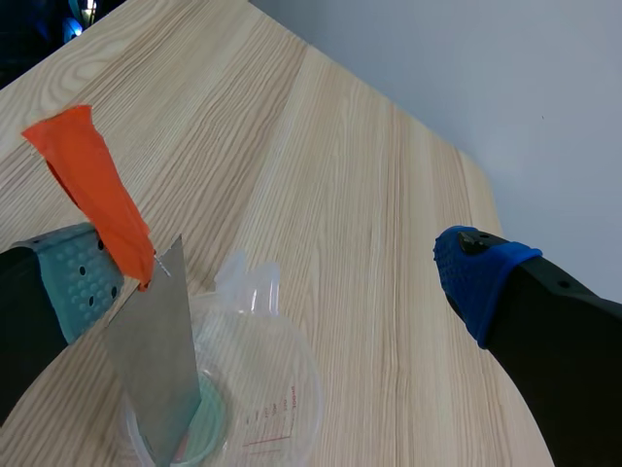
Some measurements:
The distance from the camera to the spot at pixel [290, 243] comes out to 35.2 cm.
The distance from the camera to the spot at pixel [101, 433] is 20.1 cm.
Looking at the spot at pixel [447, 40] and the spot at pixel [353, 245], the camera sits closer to the spot at pixel [353, 245].
